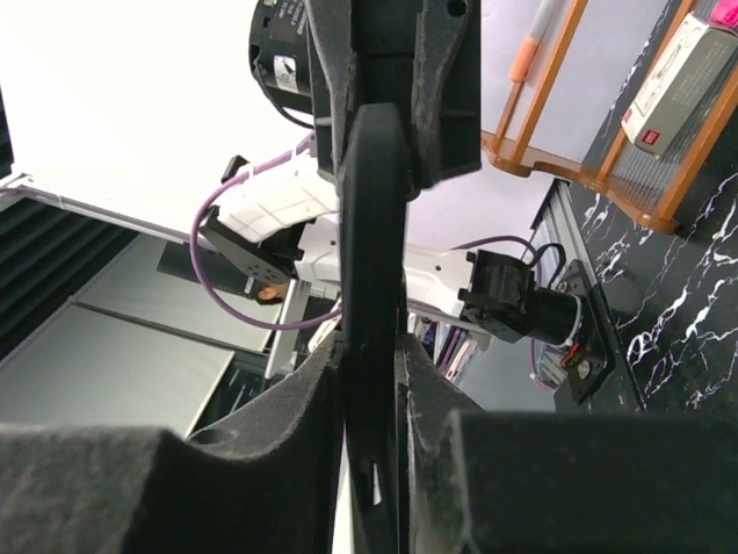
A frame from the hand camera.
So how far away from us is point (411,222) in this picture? around 87.9 centimetres
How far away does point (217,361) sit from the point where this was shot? around 327.6 centimetres
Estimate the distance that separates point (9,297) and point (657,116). around 345.4 centimetres
